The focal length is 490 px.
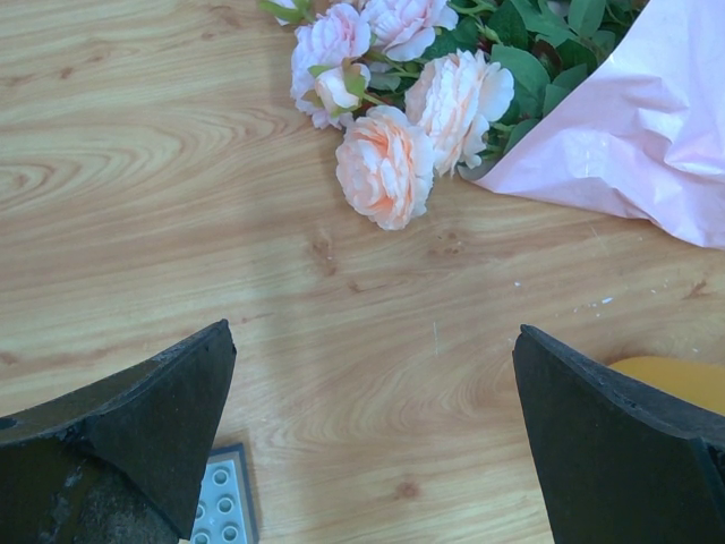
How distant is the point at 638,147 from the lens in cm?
31.2

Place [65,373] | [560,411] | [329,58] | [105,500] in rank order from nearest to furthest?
[105,500] < [560,411] < [329,58] < [65,373]

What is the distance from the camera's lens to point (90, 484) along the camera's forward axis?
0.075m

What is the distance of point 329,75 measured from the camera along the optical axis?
277 mm

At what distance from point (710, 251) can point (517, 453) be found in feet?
0.708

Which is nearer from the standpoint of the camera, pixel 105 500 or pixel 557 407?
pixel 105 500

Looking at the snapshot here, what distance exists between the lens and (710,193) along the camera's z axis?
1.045ft

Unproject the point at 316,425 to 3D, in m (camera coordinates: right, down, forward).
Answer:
(-0.030, 0.102, 0.325)

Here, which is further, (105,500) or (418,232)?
(418,232)

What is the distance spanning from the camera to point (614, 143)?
31.1cm

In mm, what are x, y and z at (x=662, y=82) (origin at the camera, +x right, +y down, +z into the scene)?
(172, -109, 274)

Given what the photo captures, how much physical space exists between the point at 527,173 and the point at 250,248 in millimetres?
191

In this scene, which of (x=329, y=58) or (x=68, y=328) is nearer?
(x=329, y=58)

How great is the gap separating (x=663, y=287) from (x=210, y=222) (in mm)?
331

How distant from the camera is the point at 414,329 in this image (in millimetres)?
337

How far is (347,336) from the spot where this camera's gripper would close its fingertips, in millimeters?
185

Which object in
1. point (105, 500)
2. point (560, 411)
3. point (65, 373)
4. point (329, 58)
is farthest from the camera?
point (65, 373)

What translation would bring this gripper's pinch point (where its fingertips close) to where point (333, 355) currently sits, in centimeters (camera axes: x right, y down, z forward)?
(-2.3, 3.7, 18.1)

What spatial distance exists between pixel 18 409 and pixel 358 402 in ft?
0.701

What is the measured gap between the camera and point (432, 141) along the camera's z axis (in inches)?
11.29

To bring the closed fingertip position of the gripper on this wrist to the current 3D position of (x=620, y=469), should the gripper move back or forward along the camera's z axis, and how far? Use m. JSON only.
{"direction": "back", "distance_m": 0.066}

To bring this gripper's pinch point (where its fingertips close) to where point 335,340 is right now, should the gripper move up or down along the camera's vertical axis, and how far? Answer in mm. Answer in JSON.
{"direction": "down", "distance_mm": 28}

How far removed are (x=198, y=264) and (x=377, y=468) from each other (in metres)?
0.181

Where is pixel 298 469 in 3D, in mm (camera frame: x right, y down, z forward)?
(-42, 130, 321)

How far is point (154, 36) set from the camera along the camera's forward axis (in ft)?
1.115

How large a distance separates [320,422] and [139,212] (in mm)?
183

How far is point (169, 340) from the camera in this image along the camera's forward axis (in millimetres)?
322
